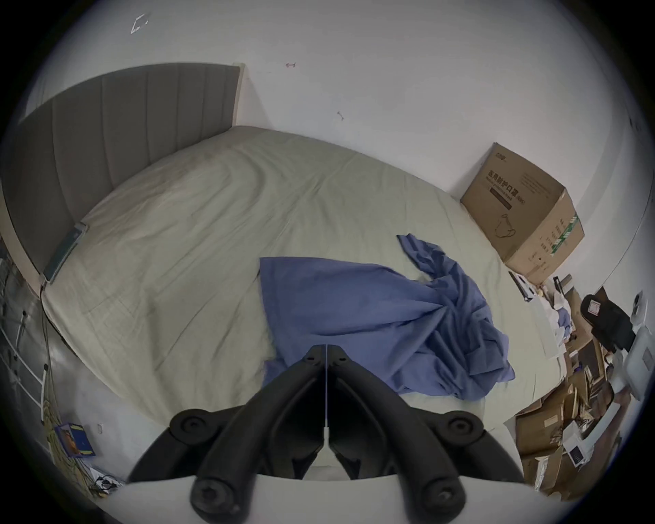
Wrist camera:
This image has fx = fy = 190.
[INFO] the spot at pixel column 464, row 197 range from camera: 106 centimetres.
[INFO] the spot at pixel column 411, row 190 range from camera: 77 centimetres.
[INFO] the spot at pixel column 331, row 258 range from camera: 34 centimetres.
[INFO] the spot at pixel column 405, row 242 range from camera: 44 centimetres.
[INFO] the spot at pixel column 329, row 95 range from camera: 76 centimetres.
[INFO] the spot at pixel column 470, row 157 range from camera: 87 centimetres.
